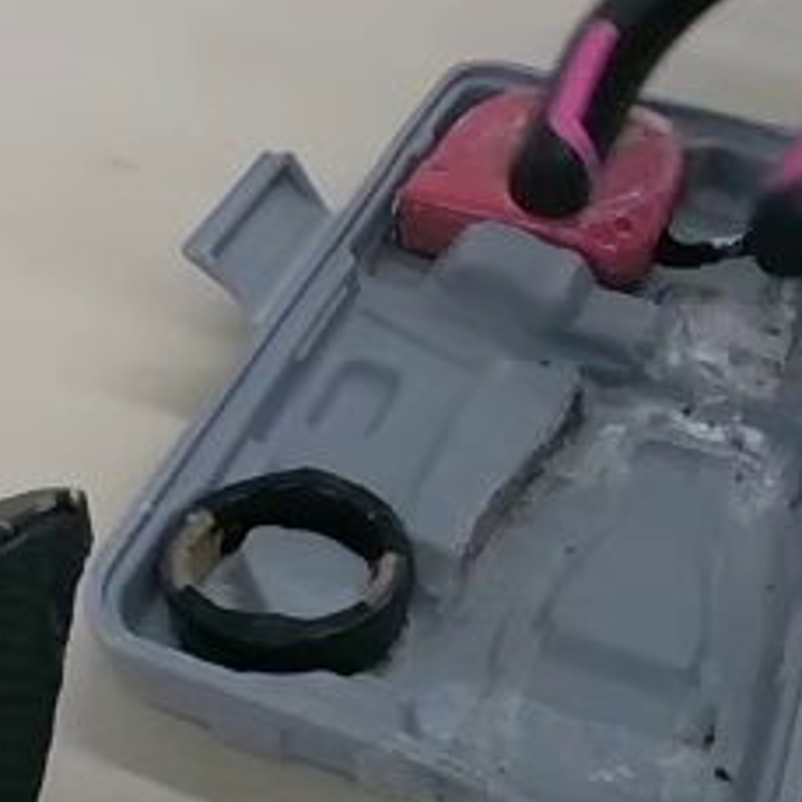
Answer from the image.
the tape roll at (278, 635) aperture needed: 1.7 in.
the tape roll at (278, 635) depth: 8.8 in.
lens-to-tape measure at (621, 211) distance: 12.1 in.
